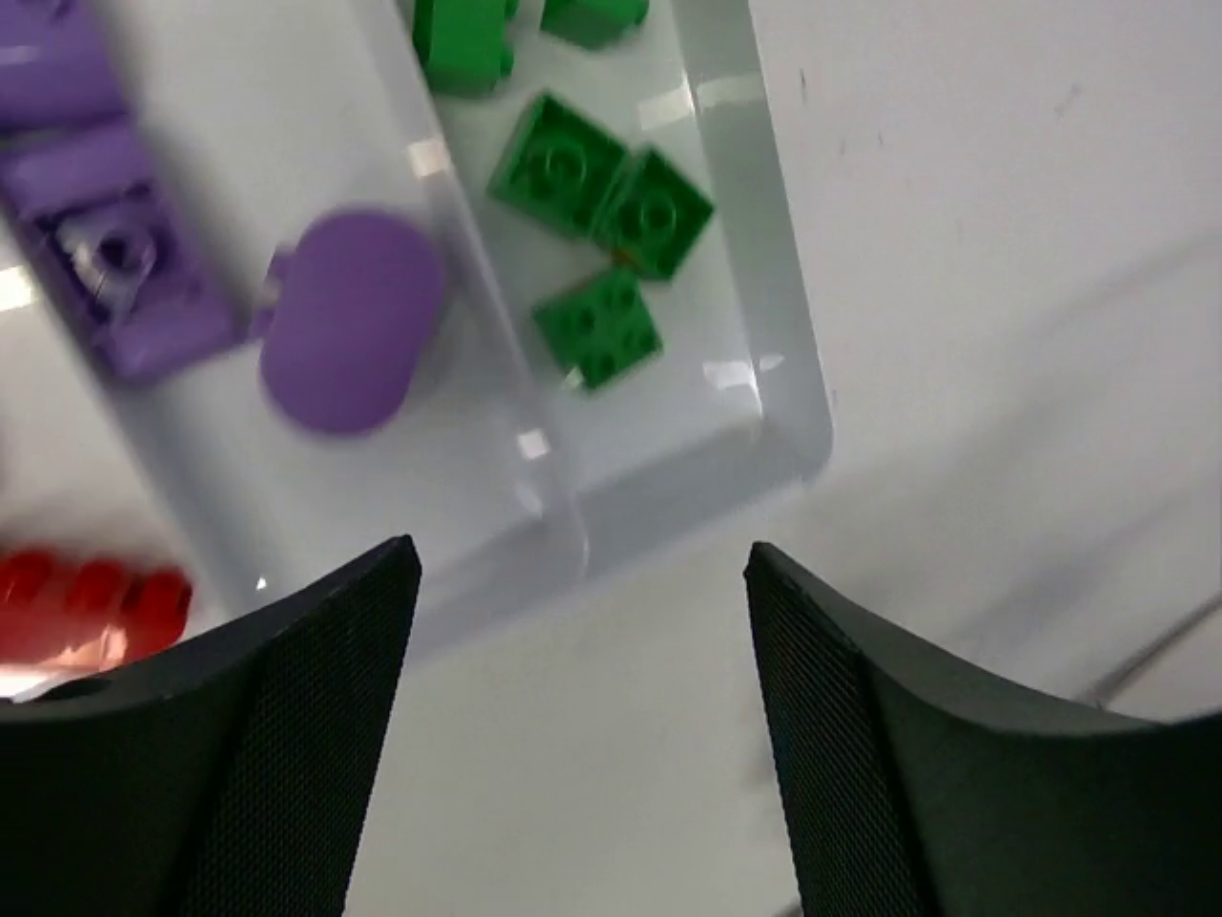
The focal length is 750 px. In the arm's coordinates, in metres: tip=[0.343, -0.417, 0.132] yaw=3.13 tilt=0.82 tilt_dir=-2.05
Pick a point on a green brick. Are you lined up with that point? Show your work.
Green brick: pixel (596, 325)
Going straight down, the gripper lands at: (447, 464)
Error right in the image ≈ 0.044 m
Error up in the image ≈ 0.047 m
Image right, in the arm's axes = (cos(yaw), sin(yaw)) = (cos(3.13), sin(3.13)) = (-1.000, 0.012)
Image up, in the arm's axes = (-sin(yaw), cos(yaw)) = (-0.012, -1.000)
Move = error right * image right + error up * image up = 0.044 * (-1.000, 0.012) + 0.047 * (-0.012, -1.000) = (-0.045, -0.046) m
Target = tip + move = (0.343, -0.417) + (-0.045, -0.046) = (0.298, -0.463) m
Distance to move = sqrt((-0.045)^2 + (-0.046)^2) = 0.064 m
Lined up (within 0.02 m)? 0.064 >= 0.02, so no
